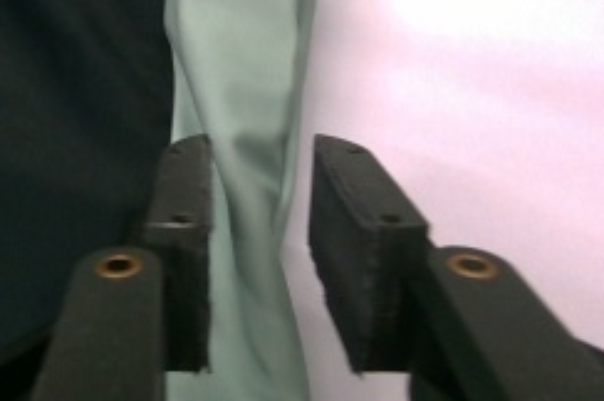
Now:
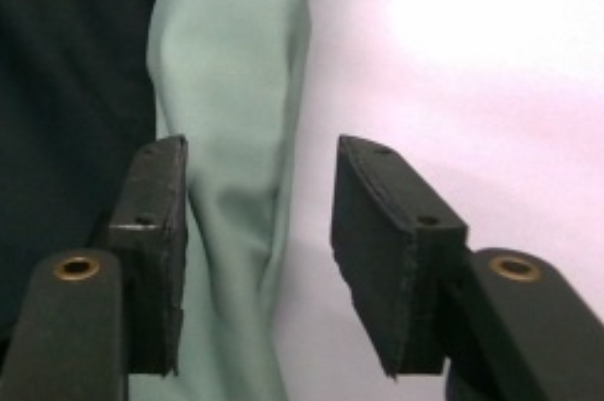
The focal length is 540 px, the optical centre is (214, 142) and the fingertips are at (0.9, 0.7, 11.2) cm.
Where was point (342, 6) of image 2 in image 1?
out of view
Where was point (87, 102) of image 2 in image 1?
[106, 66]
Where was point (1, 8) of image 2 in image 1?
out of view
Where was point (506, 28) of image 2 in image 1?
out of view
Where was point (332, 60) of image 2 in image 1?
[337, 24]
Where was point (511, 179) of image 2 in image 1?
[502, 146]
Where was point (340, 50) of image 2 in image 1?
[344, 14]
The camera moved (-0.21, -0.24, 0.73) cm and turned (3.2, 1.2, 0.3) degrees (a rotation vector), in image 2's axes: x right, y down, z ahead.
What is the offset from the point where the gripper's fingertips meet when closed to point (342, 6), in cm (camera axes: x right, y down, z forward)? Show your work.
Match in image 1: out of view, so can't triangulate
Depth by eye: about 18.5 cm
Right of the camera = (x - centre x) * depth / focal length = (342 - 214) * 18.5 / 540 = 4.4 cm
Down from the camera = (y - centre y) * depth / focal length = (6 - 142) * 18.5 / 540 = -4.7 cm
From the fingertips = (right, down, depth) - fingertips = (4.4, -4.7, 18.5) - (0.9, 0.7, 11.2) = (3.5, -5.4, 7.3) cm
Would the fingertips close on that exact spot? no
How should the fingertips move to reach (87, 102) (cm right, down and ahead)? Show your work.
Match in image 1: (106, 66)
Lens distortion: small
Corrected for the turn = (106, 66) rotated by (-3.2, -1.2, -0.3) degrees = (95, 97)
Parallax in x = 95 - 87 = 8 px, too small to triangulate
Depth by eye: about 17.2 cm
Right of the camera = (x - centre x) * depth / focal length = (87 - 214) * 17.2 / 540 = -4.0 cm
Down from the camera = (y - centre y) * depth / focal length = (102 - 142) * 17.2 / 540 = -1.3 cm
From the fingertips = (right, down, depth) - fingertips = (-4.0, -1.3, 17.2) - (0.9, 0.7, 11.2) = (-4.9, -2.0, 6.0) cm
Would the fingertips close on that exact spot? no
